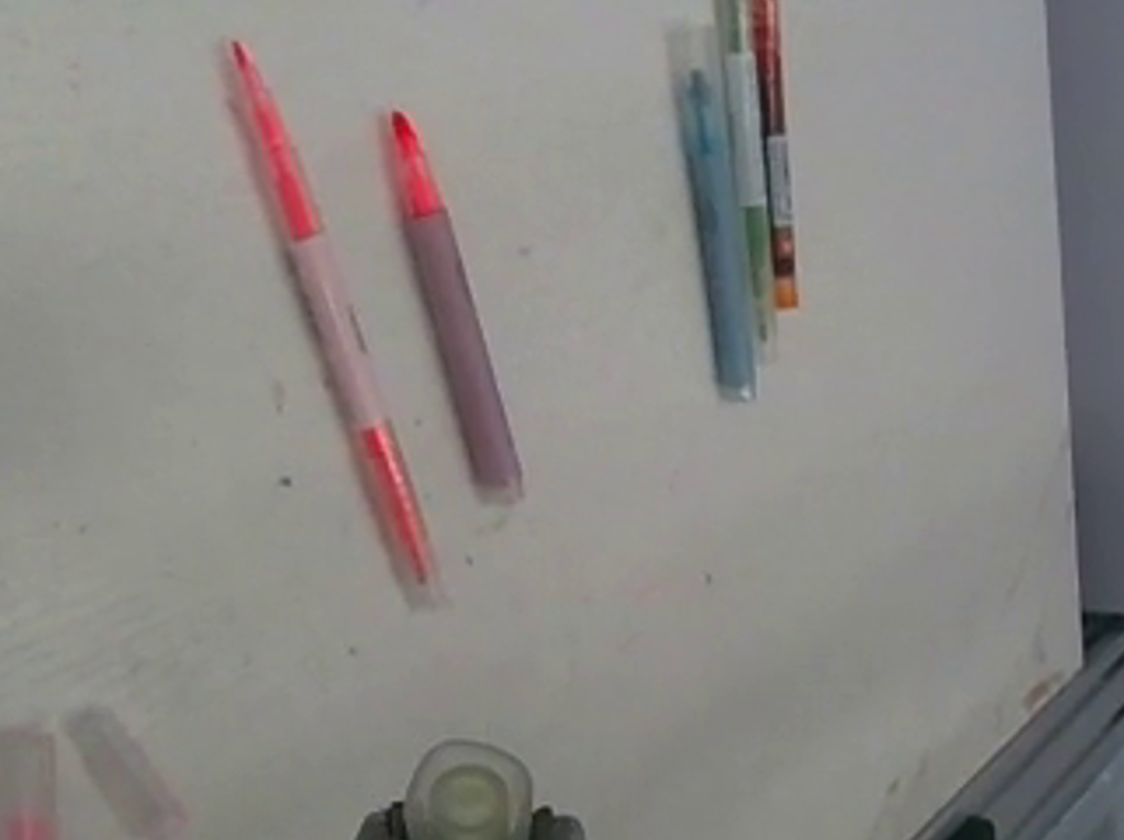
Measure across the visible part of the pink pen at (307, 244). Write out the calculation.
Physical size: about 14.3 cm
Edges: (240, 42), (425, 596)
Apparent size = sqrt((425 - 240)^2 + (596 - 42)^2) = 584 px
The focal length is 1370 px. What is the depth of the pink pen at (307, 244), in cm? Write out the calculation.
Depth = focal length * physical size / apparent size = 1370 * 14.3 / 584 = 33.5 cm
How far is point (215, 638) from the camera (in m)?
0.320
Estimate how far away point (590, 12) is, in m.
0.392
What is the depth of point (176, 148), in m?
0.299
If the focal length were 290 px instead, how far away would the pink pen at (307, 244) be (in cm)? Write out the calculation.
Depth = focal length * physical size / apparent size = 290 * 14.3 / 584 = 7.1 cm
